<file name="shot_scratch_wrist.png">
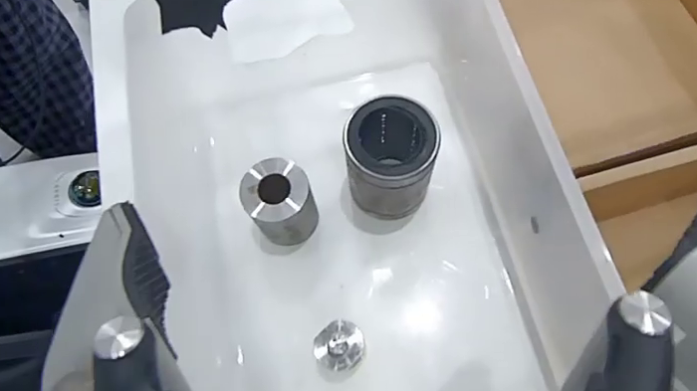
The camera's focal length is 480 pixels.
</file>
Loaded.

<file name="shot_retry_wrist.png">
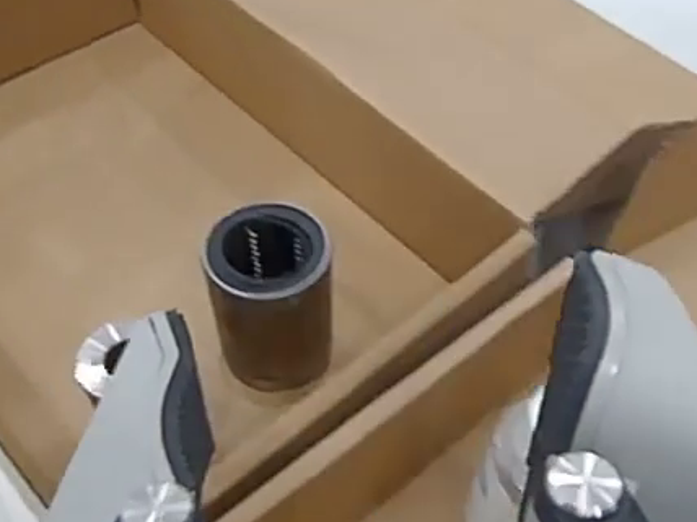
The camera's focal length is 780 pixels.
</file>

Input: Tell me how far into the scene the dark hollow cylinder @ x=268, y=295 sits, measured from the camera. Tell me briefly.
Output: Depth: 30.0 cm.
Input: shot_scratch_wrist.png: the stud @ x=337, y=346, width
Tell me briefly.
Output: 2.6 cm wide.
